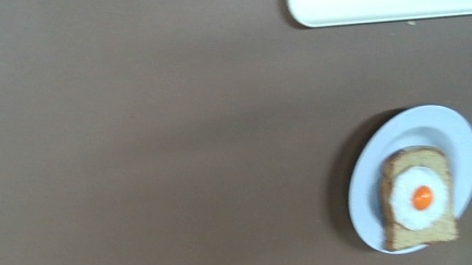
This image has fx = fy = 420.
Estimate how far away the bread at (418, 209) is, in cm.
60.6
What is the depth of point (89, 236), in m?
0.500
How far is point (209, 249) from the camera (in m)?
0.555
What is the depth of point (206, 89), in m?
0.495
